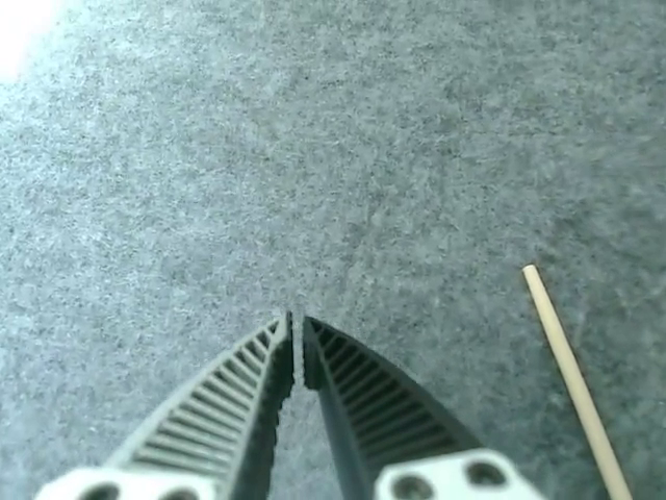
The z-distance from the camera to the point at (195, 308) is 18.4 cm.
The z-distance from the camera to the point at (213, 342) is 17.9 cm.
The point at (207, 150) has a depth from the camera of 20.6 cm.
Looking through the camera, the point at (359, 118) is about 20.5 cm away.
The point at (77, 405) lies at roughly 17.7 cm from the camera.
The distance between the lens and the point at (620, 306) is 17.2 cm.
